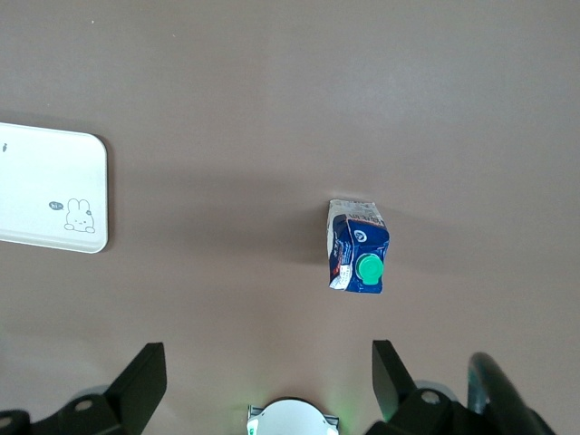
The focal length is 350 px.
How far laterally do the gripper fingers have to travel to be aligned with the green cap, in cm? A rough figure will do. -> 10 right
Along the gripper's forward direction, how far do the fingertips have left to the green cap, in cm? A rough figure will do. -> 25
